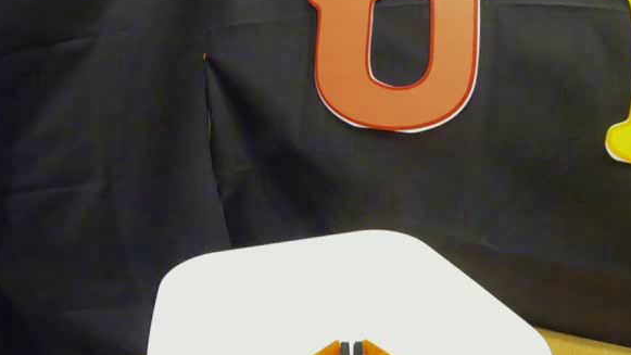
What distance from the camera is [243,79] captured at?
641 millimetres

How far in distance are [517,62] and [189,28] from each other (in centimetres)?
62.4

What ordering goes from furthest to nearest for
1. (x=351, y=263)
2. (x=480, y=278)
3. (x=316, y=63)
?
(x=316, y=63) → (x=480, y=278) → (x=351, y=263)

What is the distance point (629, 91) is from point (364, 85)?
0.361 m

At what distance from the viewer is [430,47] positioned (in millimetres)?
418

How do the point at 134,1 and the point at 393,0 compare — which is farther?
the point at 134,1

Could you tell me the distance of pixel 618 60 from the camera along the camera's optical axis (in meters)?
0.262

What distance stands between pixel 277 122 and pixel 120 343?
2.543 ft

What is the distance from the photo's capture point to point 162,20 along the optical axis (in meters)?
0.617

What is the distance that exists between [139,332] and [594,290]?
0.992 meters

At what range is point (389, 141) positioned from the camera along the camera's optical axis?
0.485 meters

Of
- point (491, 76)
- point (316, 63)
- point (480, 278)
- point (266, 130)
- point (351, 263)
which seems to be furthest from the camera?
point (266, 130)

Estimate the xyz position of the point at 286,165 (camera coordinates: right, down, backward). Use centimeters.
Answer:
(-5.4, -2.5, -62.8)

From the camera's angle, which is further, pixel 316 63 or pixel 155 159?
pixel 155 159

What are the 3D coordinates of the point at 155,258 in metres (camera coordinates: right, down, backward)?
(-0.380, 0.204, -0.736)

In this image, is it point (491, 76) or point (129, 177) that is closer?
point (491, 76)

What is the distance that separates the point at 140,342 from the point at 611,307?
104.1 cm

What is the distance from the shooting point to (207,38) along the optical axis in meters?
0.670

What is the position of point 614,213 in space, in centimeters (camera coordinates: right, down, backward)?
(35.0, 3.8, -29.7)

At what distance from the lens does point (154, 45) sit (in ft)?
2.056

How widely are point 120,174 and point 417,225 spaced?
0.605 m

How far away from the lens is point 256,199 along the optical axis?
70.9 cm

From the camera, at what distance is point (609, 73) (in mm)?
274
